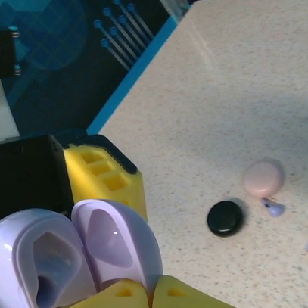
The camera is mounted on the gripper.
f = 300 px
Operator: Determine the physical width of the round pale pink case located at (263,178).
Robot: 5.0 cm
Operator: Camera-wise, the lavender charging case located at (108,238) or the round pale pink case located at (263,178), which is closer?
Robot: the lavender charging case
